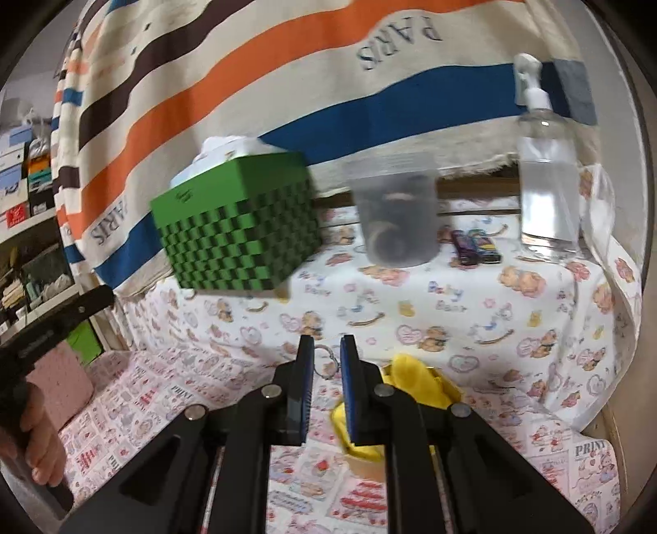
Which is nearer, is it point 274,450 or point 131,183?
point 274,450

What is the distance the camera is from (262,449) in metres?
0.05

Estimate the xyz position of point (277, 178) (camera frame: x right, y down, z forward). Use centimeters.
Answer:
(-5.3, -10.5, 24.9)

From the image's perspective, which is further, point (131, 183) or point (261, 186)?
point (131, 183)

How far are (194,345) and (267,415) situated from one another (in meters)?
0.43

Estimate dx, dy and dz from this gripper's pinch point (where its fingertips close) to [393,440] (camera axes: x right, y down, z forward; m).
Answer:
(0.016, 0.005, -0.076)

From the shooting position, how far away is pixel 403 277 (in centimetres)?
21.7

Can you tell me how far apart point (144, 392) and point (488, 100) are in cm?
61.4

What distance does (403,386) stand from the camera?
0.760 feet

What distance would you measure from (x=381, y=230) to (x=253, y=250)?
121 mm

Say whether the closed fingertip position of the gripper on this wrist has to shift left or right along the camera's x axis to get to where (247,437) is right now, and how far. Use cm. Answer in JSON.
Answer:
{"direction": "left", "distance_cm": 2.1}

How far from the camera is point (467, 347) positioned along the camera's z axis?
0.698 feet

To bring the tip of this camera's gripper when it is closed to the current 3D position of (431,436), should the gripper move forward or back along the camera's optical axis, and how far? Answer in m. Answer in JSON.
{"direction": "back", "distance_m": 0.069}

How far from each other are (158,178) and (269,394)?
15.08 inches

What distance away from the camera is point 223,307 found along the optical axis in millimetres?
320

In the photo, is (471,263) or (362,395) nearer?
(362,395)

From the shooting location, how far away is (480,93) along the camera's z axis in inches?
6.68

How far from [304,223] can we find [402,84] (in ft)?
0.67

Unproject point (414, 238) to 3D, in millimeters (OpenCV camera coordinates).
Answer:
(81, -36, 220)

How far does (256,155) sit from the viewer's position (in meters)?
0.22

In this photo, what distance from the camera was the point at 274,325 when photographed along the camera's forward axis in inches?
11.63

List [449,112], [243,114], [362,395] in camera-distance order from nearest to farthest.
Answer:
[362,395] → [449,112] → [243,114]

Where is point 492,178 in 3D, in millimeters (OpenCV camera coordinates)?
(233, -140, 279)

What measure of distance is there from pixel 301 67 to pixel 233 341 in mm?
381

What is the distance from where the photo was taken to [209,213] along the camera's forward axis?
0.752 ft

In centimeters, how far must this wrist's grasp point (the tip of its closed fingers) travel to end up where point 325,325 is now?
13.9

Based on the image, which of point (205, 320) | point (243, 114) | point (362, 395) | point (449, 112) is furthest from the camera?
point (205, 320)
